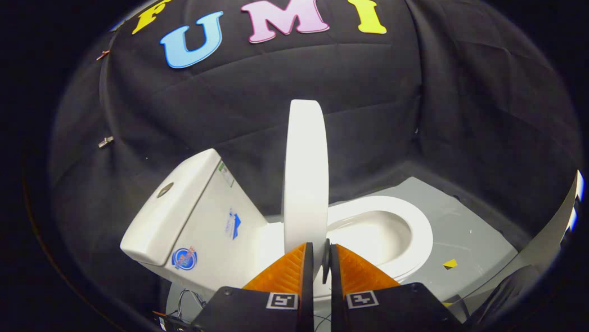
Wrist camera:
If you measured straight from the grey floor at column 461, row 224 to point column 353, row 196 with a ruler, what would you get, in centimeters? 77.8 centimeters
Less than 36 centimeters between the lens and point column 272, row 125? No
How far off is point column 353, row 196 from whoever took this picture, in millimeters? 1202 millimeters
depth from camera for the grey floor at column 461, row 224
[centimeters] 62.0 centimeters
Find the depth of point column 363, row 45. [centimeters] 63.3 centimeters
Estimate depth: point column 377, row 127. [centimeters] 91.4 centimeters
